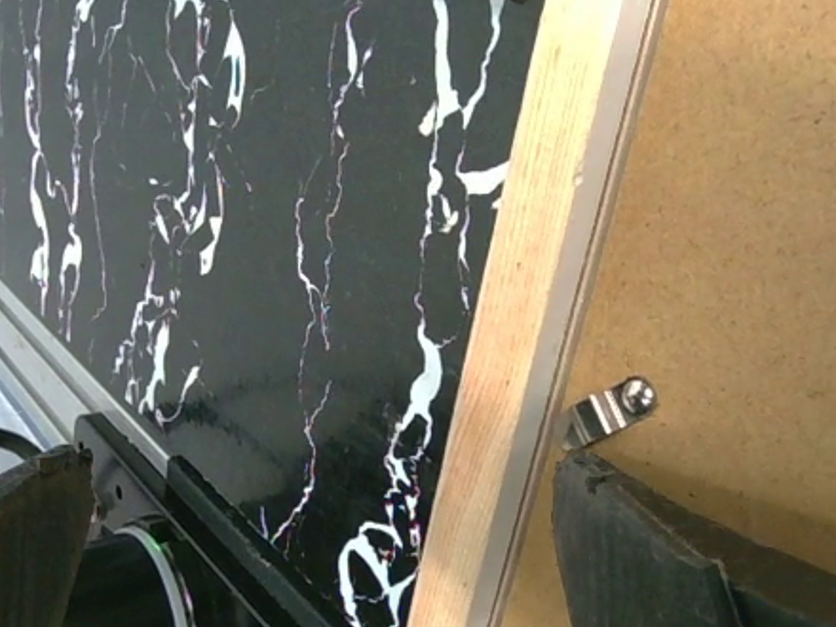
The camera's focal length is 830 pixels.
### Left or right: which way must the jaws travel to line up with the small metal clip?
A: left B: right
B

